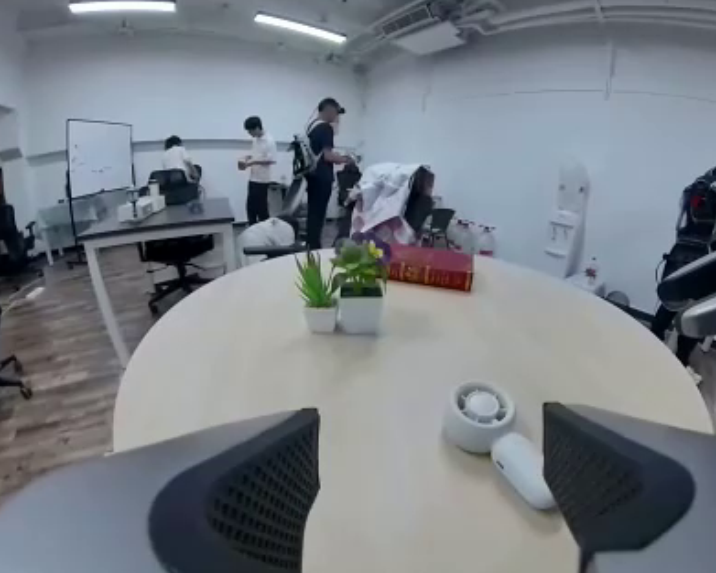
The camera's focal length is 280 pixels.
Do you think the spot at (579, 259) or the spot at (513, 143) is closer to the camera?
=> spot at (579, 259)
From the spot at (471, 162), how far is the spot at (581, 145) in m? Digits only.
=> 1.4
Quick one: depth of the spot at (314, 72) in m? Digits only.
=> 4.3
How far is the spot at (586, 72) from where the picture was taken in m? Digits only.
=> 1.7
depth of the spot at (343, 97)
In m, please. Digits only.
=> 4.8
